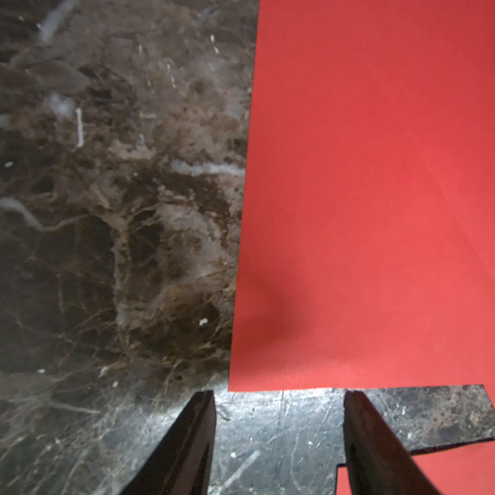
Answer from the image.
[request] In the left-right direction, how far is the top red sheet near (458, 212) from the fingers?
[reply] Right 9.0 cm
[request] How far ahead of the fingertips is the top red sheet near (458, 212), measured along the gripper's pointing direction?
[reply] 6.8 cm
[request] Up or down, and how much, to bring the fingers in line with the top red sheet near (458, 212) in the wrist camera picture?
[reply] Up 4.1 cm
